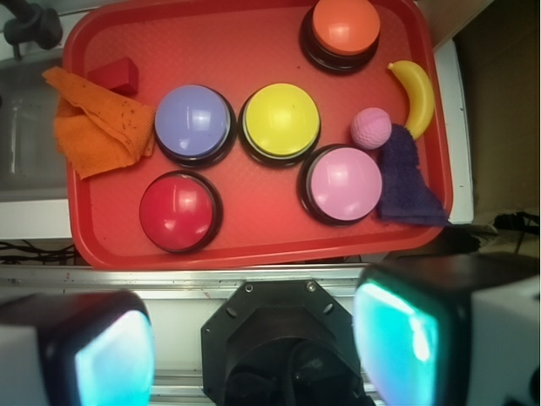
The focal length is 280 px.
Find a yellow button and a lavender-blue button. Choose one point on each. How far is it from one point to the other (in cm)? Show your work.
Yellow button: pixel (281, 123), depth ~ 26.5 cm
Lavender-blue button: pixel (193, 123), depth ~ 26.4 cm
Difference across the image ~ 8.3 cm
Depth difference = 26.5 - 26.4 = 0.1 cm
Total distance = sqrt(difference across the image**2 + depth difference**2) = sqrt(8.3**2 + 0.1**2) = 8.3 cm
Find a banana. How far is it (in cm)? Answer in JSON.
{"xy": [416, 95], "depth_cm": 29.3}
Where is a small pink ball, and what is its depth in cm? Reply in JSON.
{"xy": [371, 128], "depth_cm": 27.3}
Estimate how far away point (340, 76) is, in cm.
31.0
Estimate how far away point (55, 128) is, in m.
0.27
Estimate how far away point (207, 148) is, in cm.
27.0
